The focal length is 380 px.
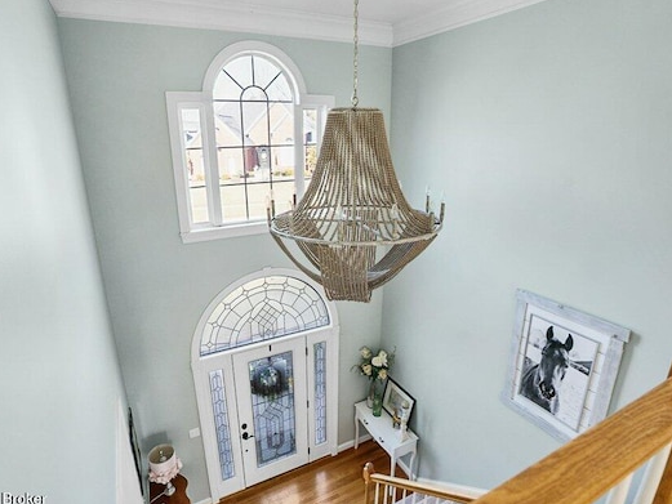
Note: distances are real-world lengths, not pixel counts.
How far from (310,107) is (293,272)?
5.55 feet

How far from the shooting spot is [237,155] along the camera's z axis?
3.64 meters

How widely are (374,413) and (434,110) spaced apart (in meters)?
3.53

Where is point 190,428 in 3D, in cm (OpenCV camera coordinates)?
(-154, 185, 396)

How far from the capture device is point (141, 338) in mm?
3483

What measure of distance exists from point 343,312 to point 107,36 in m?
3.46

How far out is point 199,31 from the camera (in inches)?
121

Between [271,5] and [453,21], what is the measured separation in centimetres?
154

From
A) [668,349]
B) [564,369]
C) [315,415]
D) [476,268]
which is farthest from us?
[315,415]

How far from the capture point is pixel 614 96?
2.37 m

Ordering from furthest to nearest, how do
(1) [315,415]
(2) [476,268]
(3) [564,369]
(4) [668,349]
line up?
1. (1) [315,415]
2. (2) [476,268]
3. (3) [564,369]
4. (4) [668,349]

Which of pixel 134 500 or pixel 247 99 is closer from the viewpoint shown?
pixel 134 500

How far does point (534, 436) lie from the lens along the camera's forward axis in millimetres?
3132

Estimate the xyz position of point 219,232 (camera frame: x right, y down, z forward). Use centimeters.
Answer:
(-112, -19, 360)

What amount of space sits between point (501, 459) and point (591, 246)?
2031 mm

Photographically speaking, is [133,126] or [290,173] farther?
[290,173]

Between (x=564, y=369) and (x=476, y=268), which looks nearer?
(x=564, y=369)

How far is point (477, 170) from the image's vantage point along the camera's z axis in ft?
10.9

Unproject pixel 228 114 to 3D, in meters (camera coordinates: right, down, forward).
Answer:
(-1.01, -1.29, 3.52)

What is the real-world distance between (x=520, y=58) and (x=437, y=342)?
2.61m

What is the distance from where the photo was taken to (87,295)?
7.51 ft

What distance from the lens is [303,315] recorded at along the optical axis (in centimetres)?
442

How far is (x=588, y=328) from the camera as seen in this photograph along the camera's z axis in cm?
266
